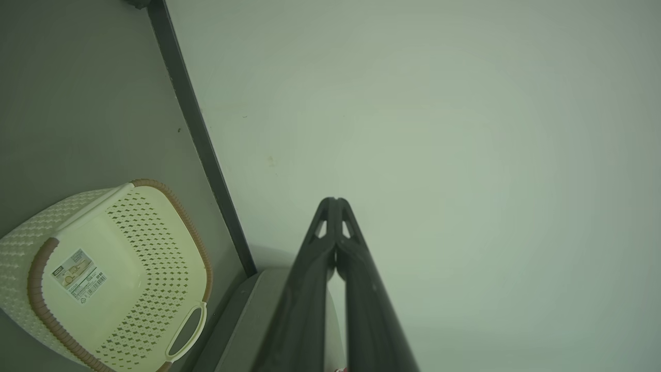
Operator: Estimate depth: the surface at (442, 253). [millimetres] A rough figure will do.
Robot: 745 mm
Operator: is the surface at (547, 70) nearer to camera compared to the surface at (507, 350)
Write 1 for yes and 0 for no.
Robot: 1
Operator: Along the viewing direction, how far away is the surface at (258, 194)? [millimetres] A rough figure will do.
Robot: 732 mm
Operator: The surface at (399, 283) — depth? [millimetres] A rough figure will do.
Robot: 827 mm
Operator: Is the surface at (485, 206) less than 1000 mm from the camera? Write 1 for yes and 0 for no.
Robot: 1
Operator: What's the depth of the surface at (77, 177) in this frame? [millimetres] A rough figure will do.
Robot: 424 mm
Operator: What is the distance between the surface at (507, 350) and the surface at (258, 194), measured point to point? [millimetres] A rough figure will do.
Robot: 1020 mm
